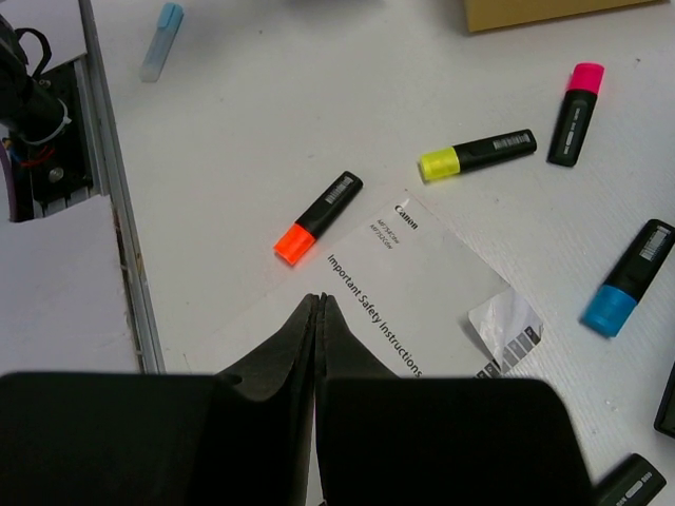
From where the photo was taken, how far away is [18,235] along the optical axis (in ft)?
1.525

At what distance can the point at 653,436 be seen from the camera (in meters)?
0.293

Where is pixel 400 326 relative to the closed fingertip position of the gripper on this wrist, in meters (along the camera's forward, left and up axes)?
(0.190, -0.057, -0.038)

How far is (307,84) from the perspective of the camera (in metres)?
0.463

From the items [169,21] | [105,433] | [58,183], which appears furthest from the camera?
[169,21]

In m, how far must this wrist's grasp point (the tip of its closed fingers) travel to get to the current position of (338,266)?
0.229

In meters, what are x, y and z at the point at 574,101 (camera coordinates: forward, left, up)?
(0.376, -0.218, 0.145)

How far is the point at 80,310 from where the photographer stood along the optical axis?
1.359 ft

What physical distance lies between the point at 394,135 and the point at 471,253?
0.514 feet

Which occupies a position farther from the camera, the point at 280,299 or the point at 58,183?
the point at 58,183

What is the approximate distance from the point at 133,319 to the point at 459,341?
30.7cm

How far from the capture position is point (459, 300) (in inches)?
12.66

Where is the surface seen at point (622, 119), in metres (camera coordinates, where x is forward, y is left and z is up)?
(0.377, -0.263, 0.129)

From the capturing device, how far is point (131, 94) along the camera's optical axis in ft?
1.686

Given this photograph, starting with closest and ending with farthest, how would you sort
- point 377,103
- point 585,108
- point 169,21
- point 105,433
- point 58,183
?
1. point 105,433
2. point 585,108
3. point 377,103
4. point 58,183
5. point 169,21

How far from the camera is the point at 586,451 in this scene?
0.977 ft

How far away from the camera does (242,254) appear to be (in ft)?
1.332

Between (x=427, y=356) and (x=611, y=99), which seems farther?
(x=611, y=99)

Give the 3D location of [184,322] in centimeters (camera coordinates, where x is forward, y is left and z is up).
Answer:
(39.4, 14.7, -6.0)

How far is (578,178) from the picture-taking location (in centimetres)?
36.7

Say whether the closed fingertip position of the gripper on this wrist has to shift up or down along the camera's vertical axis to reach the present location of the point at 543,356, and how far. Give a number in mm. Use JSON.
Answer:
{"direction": "down", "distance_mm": 61}

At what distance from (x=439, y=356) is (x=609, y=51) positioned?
351 millimetres

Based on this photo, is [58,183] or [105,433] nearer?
[105,433]

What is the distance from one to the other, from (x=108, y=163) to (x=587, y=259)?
0.511 metres

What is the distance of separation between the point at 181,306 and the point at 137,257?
0.081m

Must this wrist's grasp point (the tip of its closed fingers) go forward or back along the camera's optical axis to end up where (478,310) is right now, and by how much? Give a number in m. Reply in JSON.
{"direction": "forward", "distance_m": 0.143}

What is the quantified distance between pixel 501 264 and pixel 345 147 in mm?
192
